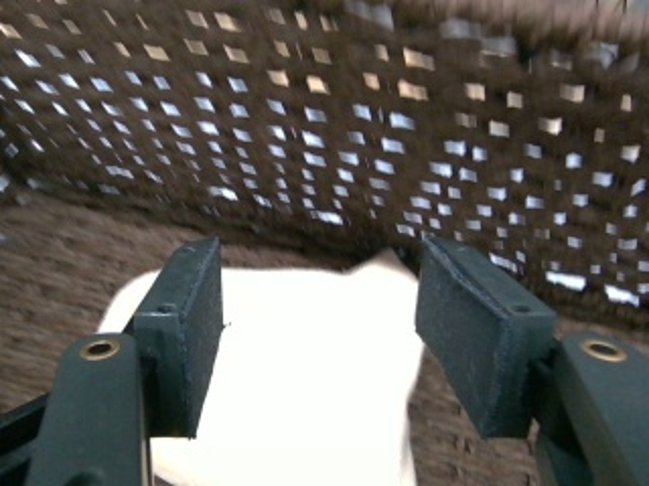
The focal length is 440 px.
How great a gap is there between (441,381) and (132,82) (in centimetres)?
15.6

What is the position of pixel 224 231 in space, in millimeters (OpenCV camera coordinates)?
(-46, -5, 196)

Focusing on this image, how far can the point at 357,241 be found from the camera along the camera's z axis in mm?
199

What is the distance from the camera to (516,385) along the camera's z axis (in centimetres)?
7.3

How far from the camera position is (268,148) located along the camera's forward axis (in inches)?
6.38

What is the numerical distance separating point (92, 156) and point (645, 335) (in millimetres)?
245

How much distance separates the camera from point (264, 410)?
152mm

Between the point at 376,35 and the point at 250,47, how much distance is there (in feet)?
0.115

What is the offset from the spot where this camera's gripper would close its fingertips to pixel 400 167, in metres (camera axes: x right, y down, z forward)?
(0.028, -0.033, 0.043)

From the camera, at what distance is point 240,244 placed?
0.194 metres

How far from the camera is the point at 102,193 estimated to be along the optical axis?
198mm

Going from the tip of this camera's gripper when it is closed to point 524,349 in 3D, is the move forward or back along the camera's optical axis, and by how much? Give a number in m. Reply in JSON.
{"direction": "back", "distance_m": 0.042}

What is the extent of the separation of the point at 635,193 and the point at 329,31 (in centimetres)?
10.5

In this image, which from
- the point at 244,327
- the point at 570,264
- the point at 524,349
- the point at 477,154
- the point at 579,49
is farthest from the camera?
the point at 570,264

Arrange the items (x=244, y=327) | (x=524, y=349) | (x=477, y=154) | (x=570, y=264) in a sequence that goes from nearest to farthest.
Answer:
(x=524, y=349), (x=477, y=154), (x=244, y=327), (x=570, y=264)

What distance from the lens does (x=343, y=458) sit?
0.146m

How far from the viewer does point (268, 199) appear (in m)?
0.194

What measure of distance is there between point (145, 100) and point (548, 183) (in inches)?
5.43

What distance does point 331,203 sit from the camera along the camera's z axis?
186mm

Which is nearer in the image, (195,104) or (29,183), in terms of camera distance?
(195,104)

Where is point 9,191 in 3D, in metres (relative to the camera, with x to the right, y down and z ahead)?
(-0.141, -0.023, 0.184)

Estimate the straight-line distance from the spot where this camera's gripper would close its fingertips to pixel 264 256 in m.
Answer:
0.083

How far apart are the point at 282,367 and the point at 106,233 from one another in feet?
0.329

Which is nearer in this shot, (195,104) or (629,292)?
(195,104)

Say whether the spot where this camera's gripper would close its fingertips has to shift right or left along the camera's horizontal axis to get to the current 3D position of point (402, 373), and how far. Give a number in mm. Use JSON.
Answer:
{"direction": "right", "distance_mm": 29}

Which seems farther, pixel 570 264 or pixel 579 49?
pixel 570 264

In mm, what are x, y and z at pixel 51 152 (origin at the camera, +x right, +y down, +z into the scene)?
(-125, -41, 190)
